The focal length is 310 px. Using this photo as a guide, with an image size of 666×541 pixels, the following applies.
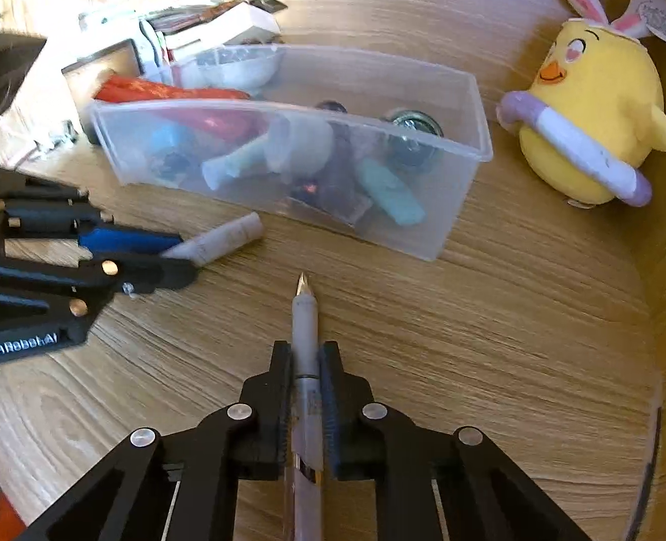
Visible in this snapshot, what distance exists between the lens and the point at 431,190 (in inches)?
5.17

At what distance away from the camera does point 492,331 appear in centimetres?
14.2

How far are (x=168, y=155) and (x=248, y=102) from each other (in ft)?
0.264

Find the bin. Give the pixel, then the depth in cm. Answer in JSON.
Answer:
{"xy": [458, 77], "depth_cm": 20.2}

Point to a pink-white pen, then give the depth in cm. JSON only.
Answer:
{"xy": [306, 344], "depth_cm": 12.1}

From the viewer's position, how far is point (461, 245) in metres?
0.178

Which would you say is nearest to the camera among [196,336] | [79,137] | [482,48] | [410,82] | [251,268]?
[196,336]

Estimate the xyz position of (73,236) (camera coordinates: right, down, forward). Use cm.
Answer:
(-13.1, -1.8, 11.7)

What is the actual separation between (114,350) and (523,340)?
210mm

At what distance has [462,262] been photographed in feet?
0.556

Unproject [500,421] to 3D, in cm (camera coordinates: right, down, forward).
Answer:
(7.6, 6.6, 11.3)

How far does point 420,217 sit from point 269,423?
0.114m

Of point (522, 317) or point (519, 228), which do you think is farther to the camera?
point (519, 228)

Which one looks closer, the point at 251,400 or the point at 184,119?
the point at 251,400

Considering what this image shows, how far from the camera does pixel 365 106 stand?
0.833ft

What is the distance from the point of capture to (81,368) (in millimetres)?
115

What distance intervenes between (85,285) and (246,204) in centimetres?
11.3

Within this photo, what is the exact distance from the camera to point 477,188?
218mm

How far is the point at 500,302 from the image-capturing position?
15.3 centimetres

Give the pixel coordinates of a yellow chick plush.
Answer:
(594, 123)
